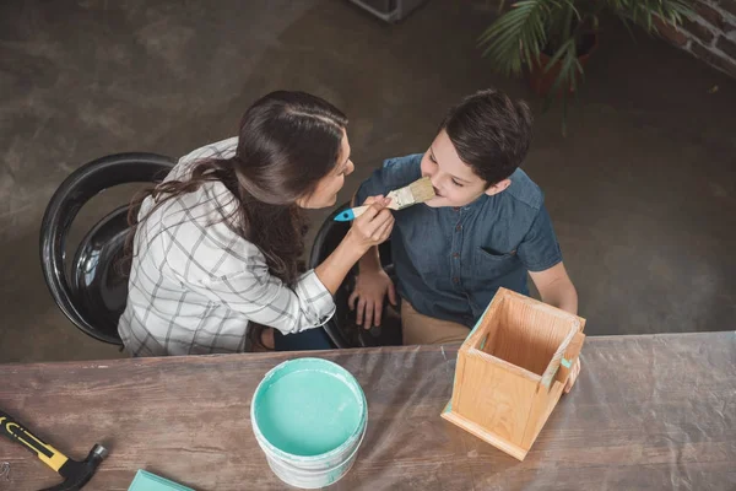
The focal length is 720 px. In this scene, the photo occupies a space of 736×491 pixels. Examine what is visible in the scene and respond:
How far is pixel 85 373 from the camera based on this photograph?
54.4 inches

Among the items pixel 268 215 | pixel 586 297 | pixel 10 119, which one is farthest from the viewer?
pixel 10 119

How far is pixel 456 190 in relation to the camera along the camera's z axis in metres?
1.56

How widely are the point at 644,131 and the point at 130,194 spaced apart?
216 centimetres

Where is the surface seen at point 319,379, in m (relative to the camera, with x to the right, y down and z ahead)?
(-0.08, 0.23, 1.20)

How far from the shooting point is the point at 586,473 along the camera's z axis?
127 cm

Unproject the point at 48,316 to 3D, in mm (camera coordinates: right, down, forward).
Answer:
(-1154, 255, 2590)

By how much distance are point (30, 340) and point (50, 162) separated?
0.82 metres

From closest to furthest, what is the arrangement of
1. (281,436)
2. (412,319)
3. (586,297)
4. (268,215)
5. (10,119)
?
(281,436) < (268,215) < (412,319) < (586,297) < (10,119)

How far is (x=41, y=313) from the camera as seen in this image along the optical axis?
259 centimetres

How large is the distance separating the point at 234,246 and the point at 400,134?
67.1 inches

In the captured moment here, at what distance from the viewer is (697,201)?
9.39 feet

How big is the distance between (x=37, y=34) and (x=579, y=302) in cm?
277

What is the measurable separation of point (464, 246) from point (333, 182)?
397 millimetres

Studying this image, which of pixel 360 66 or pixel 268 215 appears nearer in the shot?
pixel 268 215

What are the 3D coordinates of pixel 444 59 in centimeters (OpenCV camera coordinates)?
(36, -86, 332)

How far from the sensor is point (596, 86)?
323 centimetres

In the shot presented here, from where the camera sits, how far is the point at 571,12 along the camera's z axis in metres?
2.65

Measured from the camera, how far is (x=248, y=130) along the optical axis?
1439 mm

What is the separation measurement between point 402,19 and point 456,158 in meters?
2.16

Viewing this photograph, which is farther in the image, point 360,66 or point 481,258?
point 360,66

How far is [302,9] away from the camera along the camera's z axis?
3.55 m
